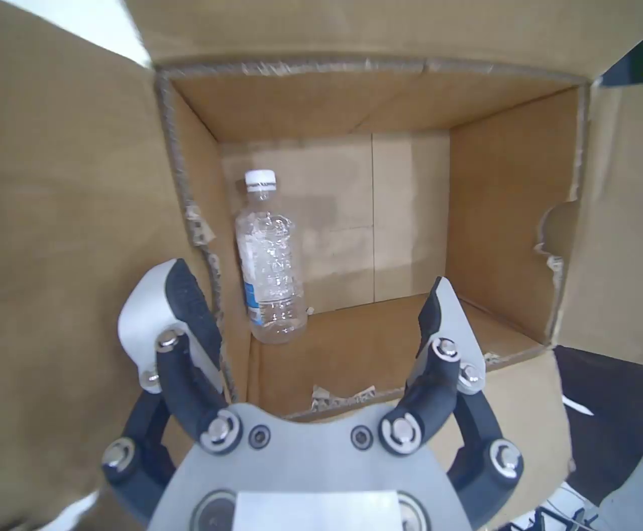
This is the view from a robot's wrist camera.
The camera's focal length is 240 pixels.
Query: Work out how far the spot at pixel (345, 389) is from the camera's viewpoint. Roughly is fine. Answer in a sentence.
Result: The spot at pixel (345, 389) appears at a camera distance of 0.20m.
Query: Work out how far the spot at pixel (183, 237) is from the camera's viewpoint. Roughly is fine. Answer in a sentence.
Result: The spot at pixel (183, 237) appears at a camera distance of 0.13m.
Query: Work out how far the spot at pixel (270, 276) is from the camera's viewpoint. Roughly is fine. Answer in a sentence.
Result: The spot at pixel (270, 276) appears at a camera distance of 0.25m.
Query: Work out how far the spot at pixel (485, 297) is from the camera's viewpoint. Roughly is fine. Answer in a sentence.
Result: The spot at pixel (485, 297) appears at a camera distance of 0.29m.
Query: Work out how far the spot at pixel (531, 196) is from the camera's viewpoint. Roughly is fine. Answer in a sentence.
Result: The spot at pixel (531, 196) appears at a camera distance of 0.22m.
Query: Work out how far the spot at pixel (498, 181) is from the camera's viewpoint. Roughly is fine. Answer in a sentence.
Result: The spot at pixel (498, 181) appears at a camera distance of 0.25m.
